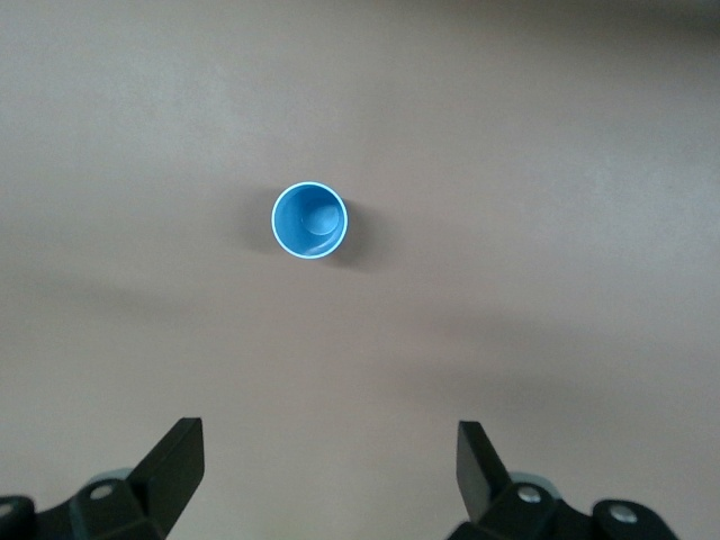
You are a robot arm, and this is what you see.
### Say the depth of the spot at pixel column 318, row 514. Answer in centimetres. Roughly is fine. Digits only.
63

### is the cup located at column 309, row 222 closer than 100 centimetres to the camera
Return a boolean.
True

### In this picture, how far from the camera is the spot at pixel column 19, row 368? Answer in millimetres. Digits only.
592

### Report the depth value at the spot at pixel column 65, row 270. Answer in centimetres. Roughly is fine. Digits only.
57

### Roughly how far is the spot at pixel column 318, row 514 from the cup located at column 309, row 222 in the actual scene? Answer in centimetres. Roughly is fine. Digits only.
42

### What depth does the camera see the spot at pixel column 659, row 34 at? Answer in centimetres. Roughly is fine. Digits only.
51

